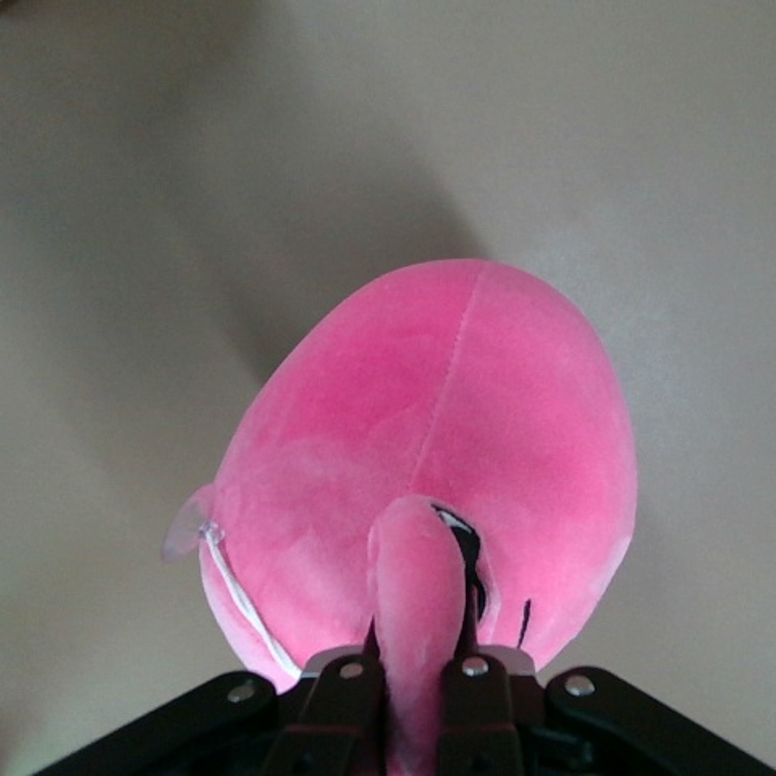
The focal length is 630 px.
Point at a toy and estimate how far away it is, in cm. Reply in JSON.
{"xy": [438, 440], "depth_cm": 18.2}
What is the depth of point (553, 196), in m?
0.439
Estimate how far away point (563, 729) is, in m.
0.105
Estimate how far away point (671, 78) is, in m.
0.420
